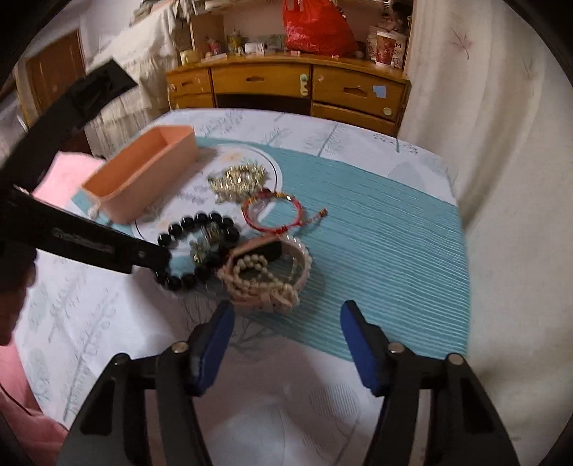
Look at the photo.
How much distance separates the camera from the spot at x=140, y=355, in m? Somewhere near 0.146 metres.
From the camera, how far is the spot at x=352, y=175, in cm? It's about 26.8 centimetres away.
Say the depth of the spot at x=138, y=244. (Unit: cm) Roughly 12.7 centimetres from the viewpoint.
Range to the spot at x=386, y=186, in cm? Somewhere near 25.7 centimetres.
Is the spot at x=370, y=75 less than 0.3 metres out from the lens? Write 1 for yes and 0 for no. 0
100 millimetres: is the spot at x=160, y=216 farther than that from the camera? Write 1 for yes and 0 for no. 1
